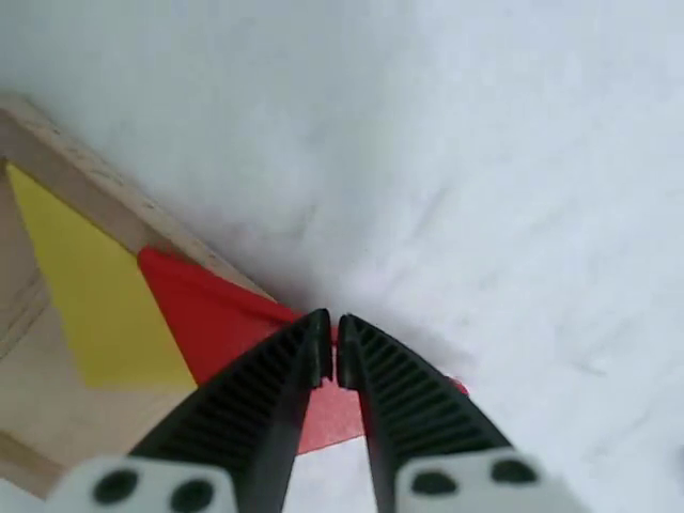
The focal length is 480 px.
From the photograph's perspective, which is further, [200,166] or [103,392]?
[103,392]

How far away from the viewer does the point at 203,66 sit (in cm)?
12.6

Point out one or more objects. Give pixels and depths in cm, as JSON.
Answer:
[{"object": "yellow triangle", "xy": [91, 290], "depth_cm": 14.4}, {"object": "red triangle", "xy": [218, 317], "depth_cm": 14.4}]

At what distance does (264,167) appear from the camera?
13.8cm

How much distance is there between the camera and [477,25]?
121 mm

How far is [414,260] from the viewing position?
0.494 feet

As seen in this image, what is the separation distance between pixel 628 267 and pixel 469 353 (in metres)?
0.056

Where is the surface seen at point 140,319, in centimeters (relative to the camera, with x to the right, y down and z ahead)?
(-6.0, 2.1, 14.9)

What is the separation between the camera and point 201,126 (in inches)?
5.24

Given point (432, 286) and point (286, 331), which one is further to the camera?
point (432, 286)

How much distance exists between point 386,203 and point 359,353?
49mm

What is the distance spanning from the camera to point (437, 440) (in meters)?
0.086

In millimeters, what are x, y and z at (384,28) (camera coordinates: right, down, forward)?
(12, -55, 122)

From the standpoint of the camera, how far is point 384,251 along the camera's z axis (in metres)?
0.149

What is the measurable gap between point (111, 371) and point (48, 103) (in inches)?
3.30

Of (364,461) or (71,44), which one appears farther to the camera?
(364,461)

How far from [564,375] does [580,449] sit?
38 mm

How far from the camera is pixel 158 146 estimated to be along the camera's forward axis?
0.446 ft
